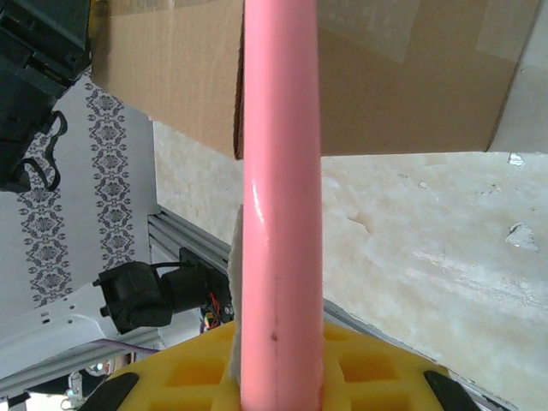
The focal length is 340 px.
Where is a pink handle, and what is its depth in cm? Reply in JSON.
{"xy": [282, 340], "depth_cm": 5.3}
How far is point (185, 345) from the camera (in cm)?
7.4
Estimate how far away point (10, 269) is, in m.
0.641
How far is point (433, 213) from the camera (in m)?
0.222
